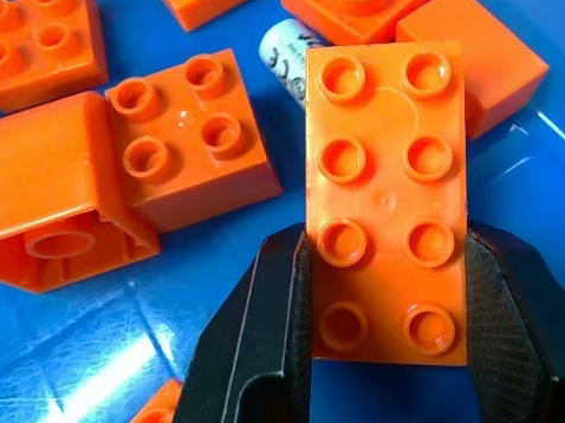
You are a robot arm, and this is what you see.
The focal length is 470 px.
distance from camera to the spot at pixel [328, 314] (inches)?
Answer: 3.4in.
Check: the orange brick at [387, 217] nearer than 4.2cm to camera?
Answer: No.
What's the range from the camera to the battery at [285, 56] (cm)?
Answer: 12.1cm.
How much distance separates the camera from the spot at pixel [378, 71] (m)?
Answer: 0.091m.
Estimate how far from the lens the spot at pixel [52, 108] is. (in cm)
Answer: 9.7cm.
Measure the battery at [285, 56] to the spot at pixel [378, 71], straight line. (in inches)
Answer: 1.5in.
